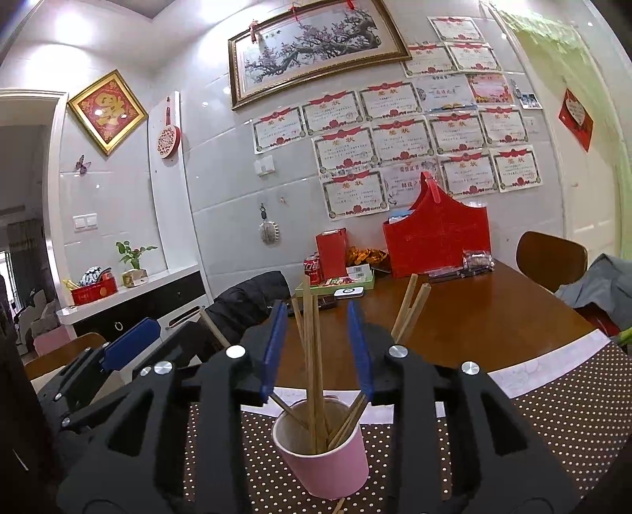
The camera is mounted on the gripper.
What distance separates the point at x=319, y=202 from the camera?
Around 1.173 m
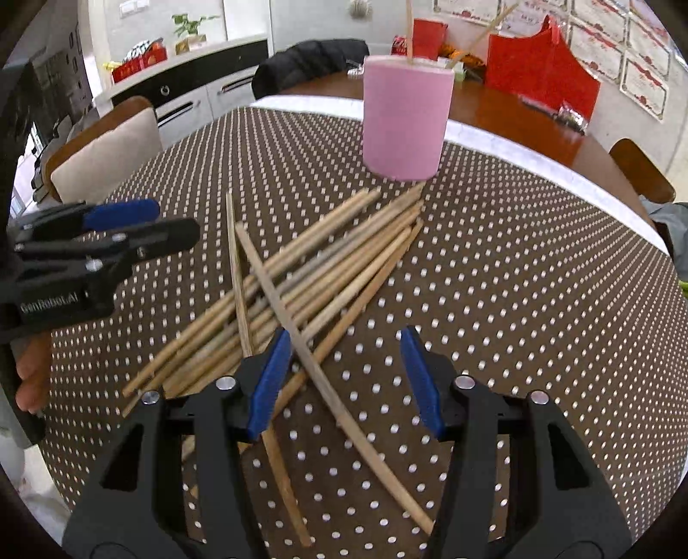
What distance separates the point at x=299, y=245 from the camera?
Around 0.179 m
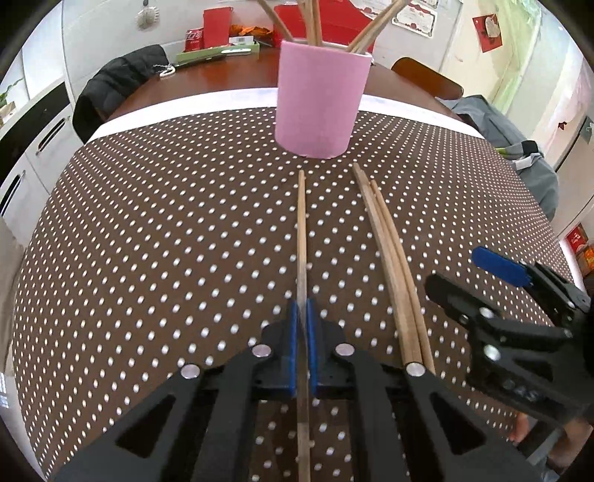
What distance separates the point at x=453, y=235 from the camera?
Around 0.188 m
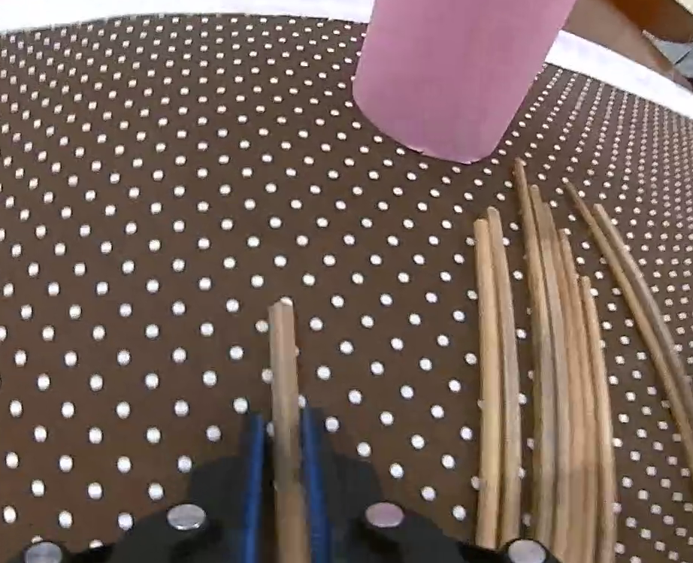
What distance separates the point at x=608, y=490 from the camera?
Around 0.148 m
